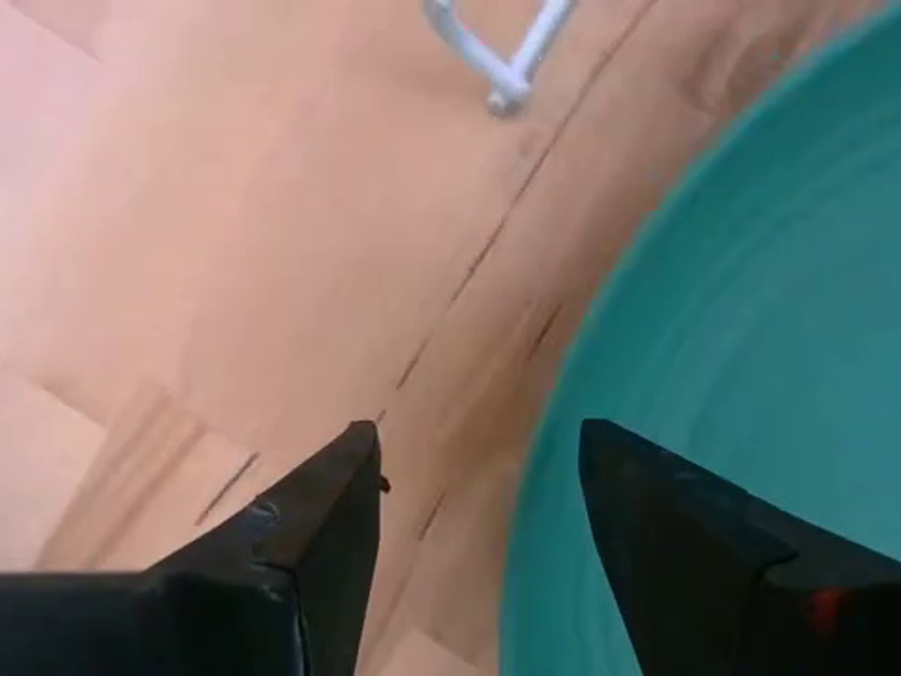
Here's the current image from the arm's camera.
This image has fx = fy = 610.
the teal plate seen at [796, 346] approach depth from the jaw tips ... 2.6 centimeters
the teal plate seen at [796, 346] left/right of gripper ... right
